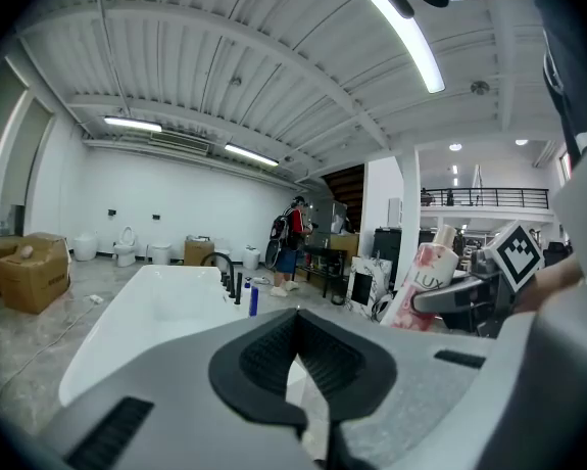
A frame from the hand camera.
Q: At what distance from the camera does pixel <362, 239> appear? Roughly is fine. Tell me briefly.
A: 268cm or so.
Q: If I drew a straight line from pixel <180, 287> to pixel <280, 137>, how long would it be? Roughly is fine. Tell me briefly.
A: Around 293cm.
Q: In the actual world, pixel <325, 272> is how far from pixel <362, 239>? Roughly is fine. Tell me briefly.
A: I get 95cm.
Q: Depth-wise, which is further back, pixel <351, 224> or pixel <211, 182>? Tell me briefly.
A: Pixel <351, 224> is the farther one.
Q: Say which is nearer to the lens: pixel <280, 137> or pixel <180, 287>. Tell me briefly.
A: Going with pixel <180, 287>.
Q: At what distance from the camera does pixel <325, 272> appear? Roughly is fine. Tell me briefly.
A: 290cm.
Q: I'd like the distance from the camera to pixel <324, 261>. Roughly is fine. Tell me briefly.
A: That's 301cm.
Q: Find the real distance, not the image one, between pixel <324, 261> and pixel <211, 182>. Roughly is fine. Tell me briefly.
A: About 331cm, straight-line.
